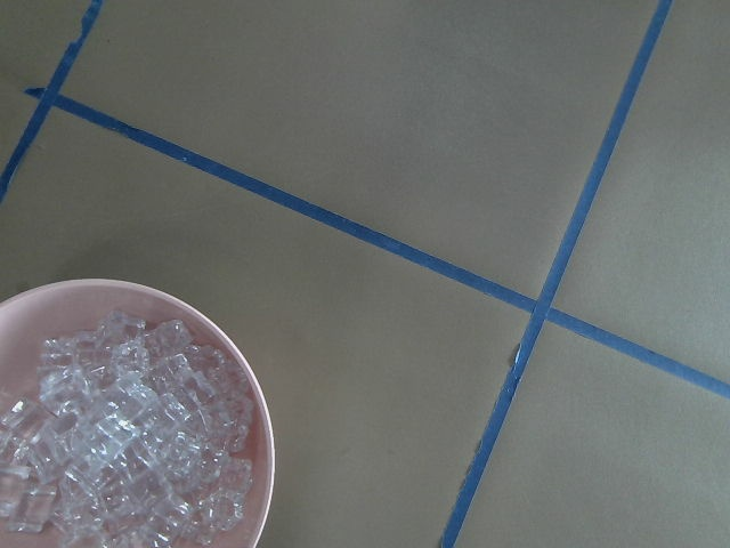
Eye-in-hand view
how far away is the spot at pixel (423, 412) from the camera in this shot
Answer:
38 cm.
Give me the depth of the spot at pixel (437, 412).
Answer:
38 cm.
What's the camera depth reading for the spot at pixel (562, 190)?
Answer:
40 cm.
